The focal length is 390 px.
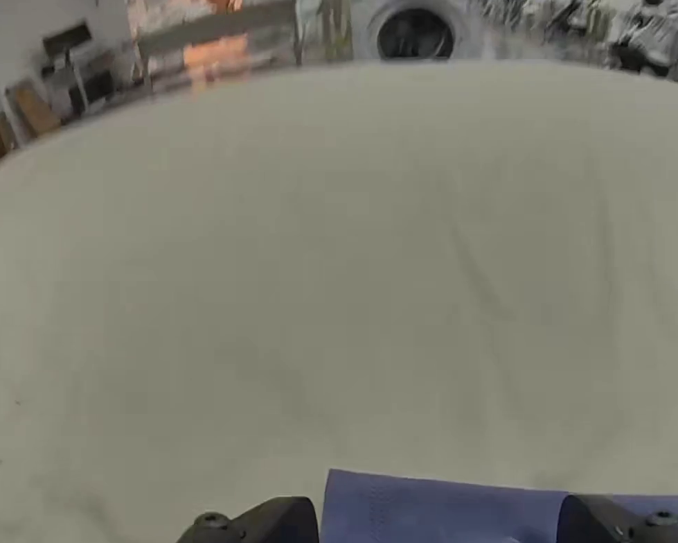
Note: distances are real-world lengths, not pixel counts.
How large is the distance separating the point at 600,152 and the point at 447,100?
0.21 m

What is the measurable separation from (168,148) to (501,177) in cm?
38.3

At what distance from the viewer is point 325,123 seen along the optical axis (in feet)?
1.41

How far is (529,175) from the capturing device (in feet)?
0.95

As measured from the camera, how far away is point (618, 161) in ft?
1.00

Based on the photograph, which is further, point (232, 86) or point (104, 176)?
point (232, 86)

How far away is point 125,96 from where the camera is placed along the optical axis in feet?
15.45

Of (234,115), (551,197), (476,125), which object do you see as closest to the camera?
(551,197)

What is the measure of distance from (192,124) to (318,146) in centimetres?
25.2

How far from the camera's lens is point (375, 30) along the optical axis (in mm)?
1564

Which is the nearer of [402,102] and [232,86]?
[402,102]

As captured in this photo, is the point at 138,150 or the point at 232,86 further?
the point at 232,86

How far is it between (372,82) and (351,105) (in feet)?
0.41

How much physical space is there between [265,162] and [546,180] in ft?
0.81

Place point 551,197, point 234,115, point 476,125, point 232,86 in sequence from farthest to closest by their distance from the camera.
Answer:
point 232,86 → point 234,115 → point 476,125 → point 551,197

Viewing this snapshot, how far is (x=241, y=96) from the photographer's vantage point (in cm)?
60.6

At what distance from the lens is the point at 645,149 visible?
0.33 meters

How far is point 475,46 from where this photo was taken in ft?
5.19

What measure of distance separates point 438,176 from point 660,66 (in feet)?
16.26

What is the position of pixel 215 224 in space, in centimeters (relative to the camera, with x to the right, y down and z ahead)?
(-9.3, -3.6, 29.0)

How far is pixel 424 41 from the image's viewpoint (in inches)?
65.73

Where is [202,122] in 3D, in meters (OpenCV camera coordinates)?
(-0.196, -0.207, 0.515)

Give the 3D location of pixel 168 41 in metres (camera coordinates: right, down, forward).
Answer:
(-0.807, -1.018, 1.504)
